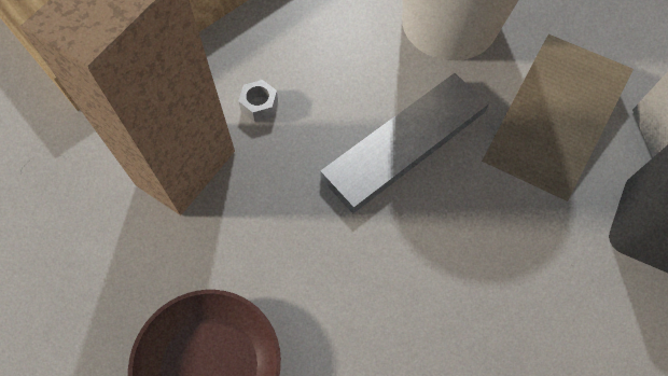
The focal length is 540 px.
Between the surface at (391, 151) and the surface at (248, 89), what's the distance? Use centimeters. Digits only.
9
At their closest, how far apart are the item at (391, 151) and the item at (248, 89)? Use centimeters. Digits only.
5
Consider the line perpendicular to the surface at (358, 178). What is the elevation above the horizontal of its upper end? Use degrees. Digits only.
90
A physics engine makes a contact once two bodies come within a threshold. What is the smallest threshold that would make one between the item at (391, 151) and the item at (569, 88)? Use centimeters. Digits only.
1
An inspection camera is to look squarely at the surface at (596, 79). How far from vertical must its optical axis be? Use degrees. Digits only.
12
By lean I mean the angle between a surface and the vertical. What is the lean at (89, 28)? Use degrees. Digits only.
90
